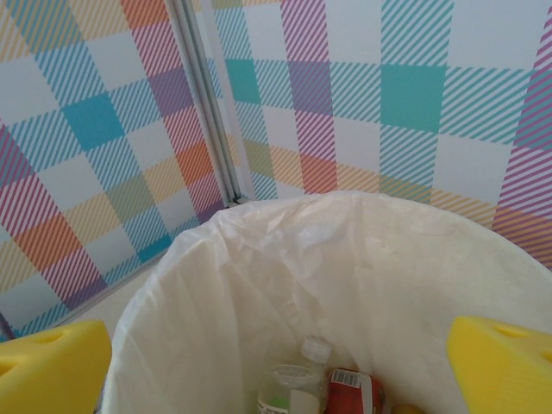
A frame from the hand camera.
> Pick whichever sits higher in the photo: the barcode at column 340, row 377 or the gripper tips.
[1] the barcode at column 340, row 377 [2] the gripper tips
2
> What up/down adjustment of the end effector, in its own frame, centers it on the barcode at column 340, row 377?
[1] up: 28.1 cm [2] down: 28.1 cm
2
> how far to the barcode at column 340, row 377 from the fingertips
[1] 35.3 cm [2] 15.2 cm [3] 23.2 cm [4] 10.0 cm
1
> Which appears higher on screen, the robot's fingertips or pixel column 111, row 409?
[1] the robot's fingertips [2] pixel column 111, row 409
1
